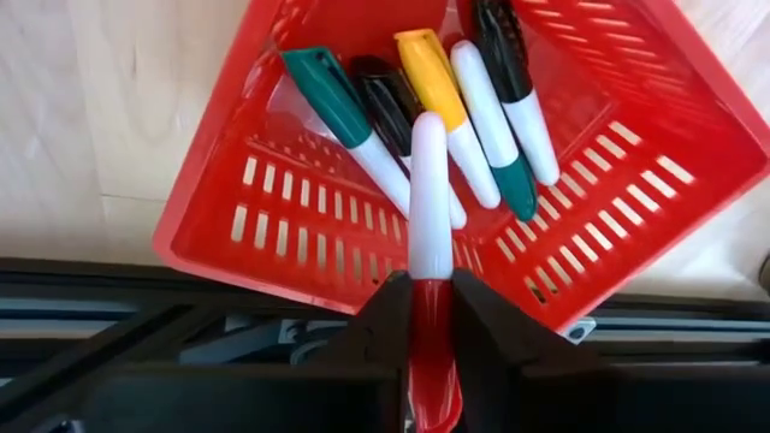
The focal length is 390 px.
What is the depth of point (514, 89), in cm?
13.2
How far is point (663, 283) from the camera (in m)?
0.262
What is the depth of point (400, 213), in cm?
15.9
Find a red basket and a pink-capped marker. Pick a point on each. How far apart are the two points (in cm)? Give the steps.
Red basket: at (282, 226), depth: about 11.6 cm
Pink-capped marker: at (431, 209), depth: about 10.1 cm
Difference across the image: about 4.3 cm
Depth difference = 11.6 - 10.1 = 1.5 cm
Distance = sqrt(difference across the image^2 + depth difference^2) = sqrt(4.3^2 + 1.5^2) = 4.6 cm
